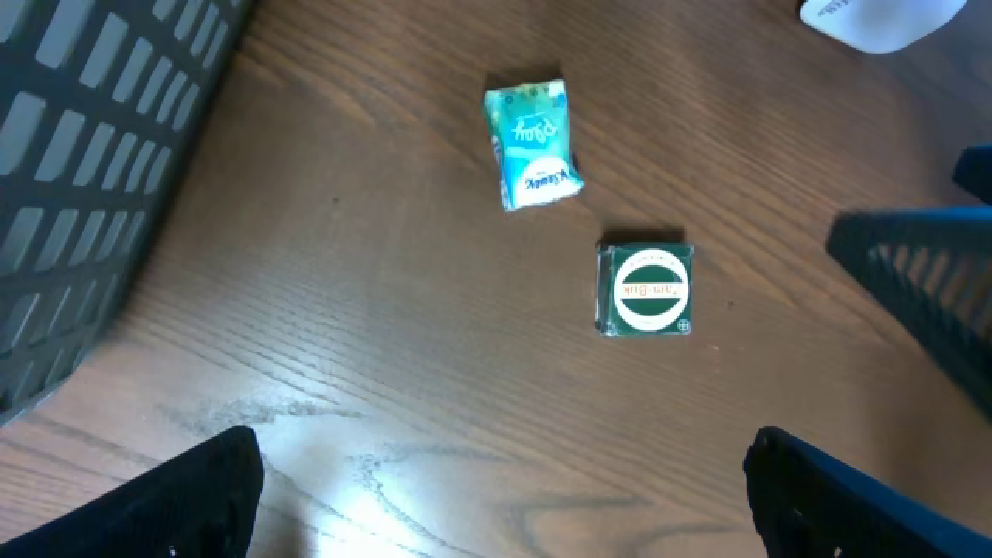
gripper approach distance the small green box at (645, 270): 24.0cm
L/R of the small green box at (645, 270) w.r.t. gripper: Right
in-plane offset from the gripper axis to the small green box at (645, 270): Right 10.0cm and down 7.3cm
